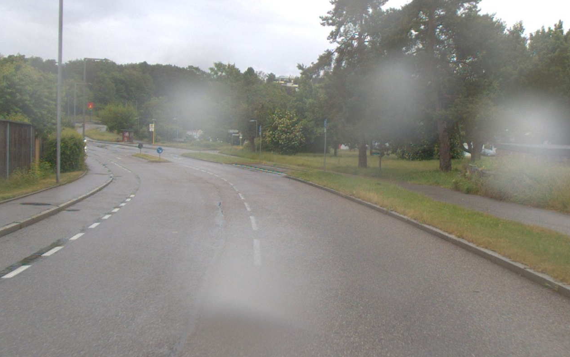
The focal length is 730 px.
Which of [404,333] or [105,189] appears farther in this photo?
[105,189]

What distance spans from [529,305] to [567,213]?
10810 millimetres

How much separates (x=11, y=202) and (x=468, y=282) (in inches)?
602

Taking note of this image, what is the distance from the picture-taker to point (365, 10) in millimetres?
53038

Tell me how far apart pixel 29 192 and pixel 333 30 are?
30.4 meters

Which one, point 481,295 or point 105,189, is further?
point 105,189

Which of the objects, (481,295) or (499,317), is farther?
(481,295)

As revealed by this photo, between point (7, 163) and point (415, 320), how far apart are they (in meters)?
23.7

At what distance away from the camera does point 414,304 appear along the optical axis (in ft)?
24.6

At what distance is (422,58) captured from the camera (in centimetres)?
3563

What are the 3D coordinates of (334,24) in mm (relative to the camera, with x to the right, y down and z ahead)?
(3360, -10035, 49459)

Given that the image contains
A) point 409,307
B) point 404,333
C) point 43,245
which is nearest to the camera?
point 404,333

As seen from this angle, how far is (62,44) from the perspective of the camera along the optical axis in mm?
29518

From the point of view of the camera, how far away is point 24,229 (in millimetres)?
15564

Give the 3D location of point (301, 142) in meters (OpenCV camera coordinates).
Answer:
(1.84, -3.65, 78.50)

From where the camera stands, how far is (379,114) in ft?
121

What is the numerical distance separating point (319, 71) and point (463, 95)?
13.9m

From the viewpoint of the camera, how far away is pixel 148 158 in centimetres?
7664

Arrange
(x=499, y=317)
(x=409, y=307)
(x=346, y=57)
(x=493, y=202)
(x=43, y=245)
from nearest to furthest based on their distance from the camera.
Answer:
(x=499, y=317) → (x=409, y=307) → (x=43, y=245) → (x=493, y=202) → (x=346, y=57)

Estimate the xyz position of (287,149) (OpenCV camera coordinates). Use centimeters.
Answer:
(30, -290, 7800)

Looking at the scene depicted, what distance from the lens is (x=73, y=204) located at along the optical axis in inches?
858

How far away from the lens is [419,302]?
7.65 m

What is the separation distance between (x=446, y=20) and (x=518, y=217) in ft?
69.4
